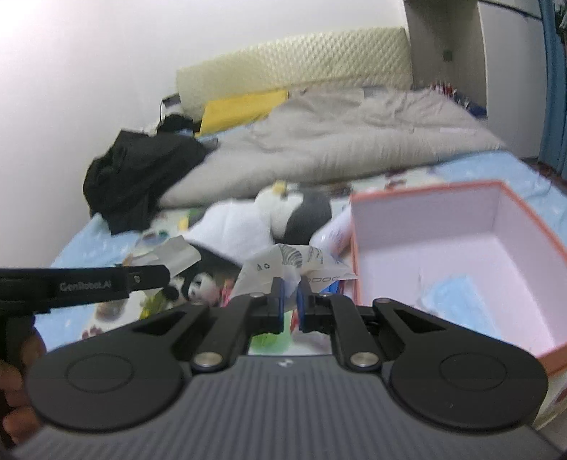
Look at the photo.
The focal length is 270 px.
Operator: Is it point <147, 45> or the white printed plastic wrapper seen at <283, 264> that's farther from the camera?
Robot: point <147, 45>
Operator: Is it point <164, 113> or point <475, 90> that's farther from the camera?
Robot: point <164, 113>
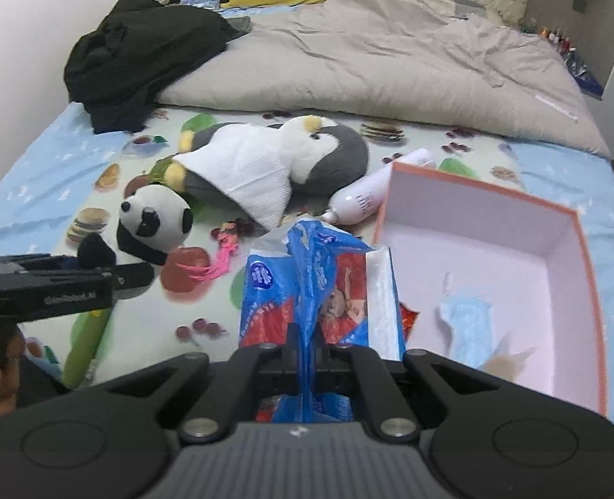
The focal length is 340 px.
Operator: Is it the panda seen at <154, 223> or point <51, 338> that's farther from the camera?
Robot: point <51, 338>
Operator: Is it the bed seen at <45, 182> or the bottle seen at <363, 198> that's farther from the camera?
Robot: bed
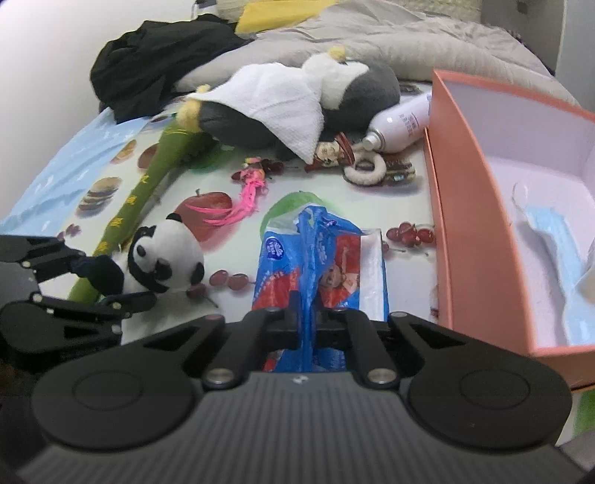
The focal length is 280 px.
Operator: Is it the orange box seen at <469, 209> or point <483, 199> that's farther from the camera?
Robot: orange box seen at <469, 209>
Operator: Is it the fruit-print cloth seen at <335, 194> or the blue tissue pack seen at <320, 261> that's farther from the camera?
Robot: fruit-print cloth
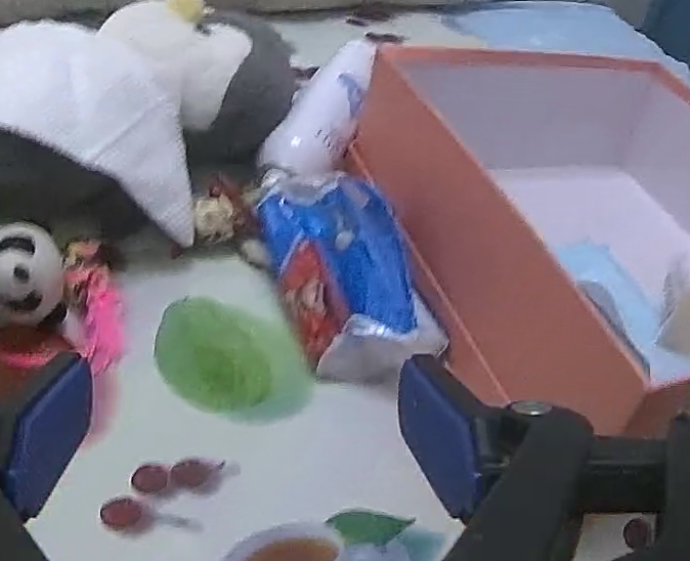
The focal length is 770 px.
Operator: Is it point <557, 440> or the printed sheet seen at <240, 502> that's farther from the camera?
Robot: printed sheet seen at <240, 502>
